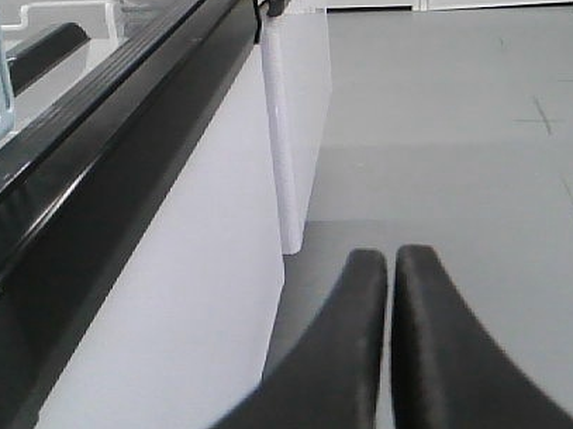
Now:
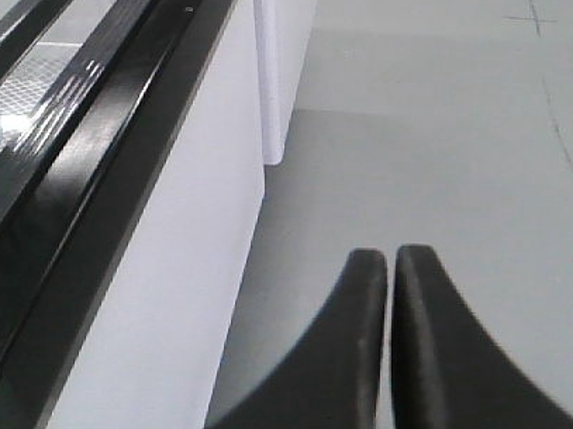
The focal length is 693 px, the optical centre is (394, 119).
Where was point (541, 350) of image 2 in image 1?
out of view
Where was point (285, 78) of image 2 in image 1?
[299, 163]
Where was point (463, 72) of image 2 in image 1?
[479, 173]
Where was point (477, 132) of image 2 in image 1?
[500, 228]
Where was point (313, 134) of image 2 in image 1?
[332, 243]
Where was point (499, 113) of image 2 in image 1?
[519, 207]
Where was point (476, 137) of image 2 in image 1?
[499, 232]
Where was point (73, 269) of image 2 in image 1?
[83, 223]
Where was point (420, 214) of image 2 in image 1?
hidden
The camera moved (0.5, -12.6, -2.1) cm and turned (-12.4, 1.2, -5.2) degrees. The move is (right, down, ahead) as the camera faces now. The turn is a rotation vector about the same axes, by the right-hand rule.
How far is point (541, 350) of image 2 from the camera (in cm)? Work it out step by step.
Same point in image 1: out of view, so can't triangulate
Estimated depth ≈ 132.5 cm
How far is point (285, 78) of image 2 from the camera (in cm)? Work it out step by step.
Same point in image 1: (299, 163)
Lens distortion: small
With the camera's turn undone = (299, 163) rotated by (12.4, -1.2, 5.2) degrees = (286, 3)
Disparity in y = 3 - 78 = -75 px
Pixels from centre = 3 - 119 = -116 px
Depth = (focal length · move down - pixels from centre · move ahead) / disparity = (693 · (-12.6) - (-116) · (-2.1)) / (-75) = (-8731.8 - 243.6) / (-75) = -8975.4 / (-75) = 119.7 cm
